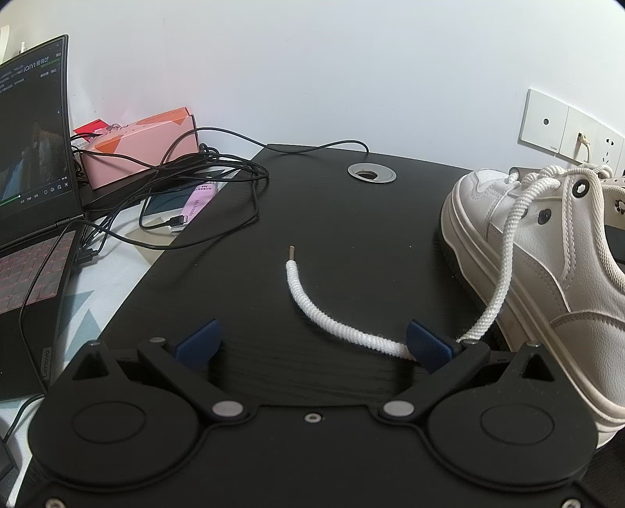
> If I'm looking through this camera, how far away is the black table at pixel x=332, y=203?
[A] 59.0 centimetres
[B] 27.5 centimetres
[B]
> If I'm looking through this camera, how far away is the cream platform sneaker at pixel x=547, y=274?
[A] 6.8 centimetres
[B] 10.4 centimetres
[B]
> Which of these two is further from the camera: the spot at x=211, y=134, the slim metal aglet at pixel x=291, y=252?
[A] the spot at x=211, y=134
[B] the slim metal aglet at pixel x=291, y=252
[A]
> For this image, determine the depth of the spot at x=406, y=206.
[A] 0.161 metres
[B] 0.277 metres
[B]
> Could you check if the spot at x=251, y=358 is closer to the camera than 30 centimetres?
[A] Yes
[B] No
[A]
